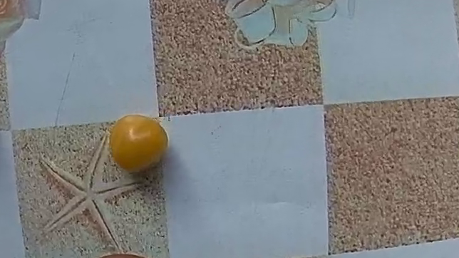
How wide is the yellow tomato at (140, 140) from the gripper's point of view? Roughly is fine. Spell it out.

Two centimetres

In this picture, how far from the camera is the yellow tomato at (140, 140)? Roughly is fine. Spell it out.

Seventeen centimetres

